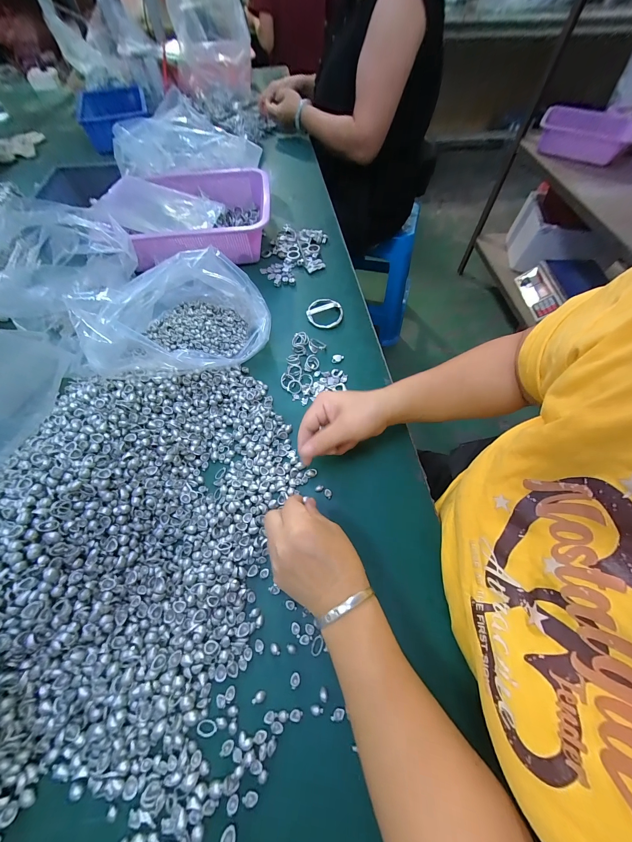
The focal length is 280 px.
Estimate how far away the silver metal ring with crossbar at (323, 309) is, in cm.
47.5
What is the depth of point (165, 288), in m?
0.347
